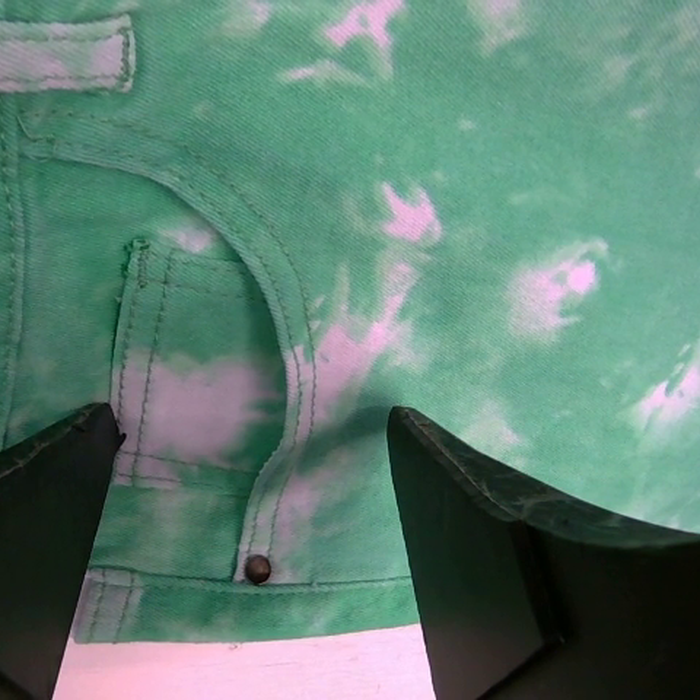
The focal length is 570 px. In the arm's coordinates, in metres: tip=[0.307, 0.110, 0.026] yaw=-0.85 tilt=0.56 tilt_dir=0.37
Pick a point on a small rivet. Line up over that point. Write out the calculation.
Small rivet: at (257, 569)
Spot straight below the gripper: (246, 415)
Offset right in the picture ≈ 0.002 m
Offset up in the picture ≈ -0.049 m
Picture right, in the arm's axes = (cos(yaw), sin(yaw)) = (cos(-0.85), sin(-0.85)) = (0.660, -0.751)
Picture up, in the arm's axes = (-sin(yaw), cos(yaw)) = (0.751, 0.660)
Move = offset right × picture right + offset up × picture up = 0.002 × (0.660, -0.751) + (-0.049) × (0.751, 0.660) = (-0.035, -0.034) m
Goal = tip + move = (0.307, 0.110) + (-0.035, -0.034) = (0.272, 0.076) m
Length of the move = √((-0.035)² + (-0.034)²) = 0.049 m
Already lined up (within 0.02 m)? 0.049 ≥ 0.02, so no
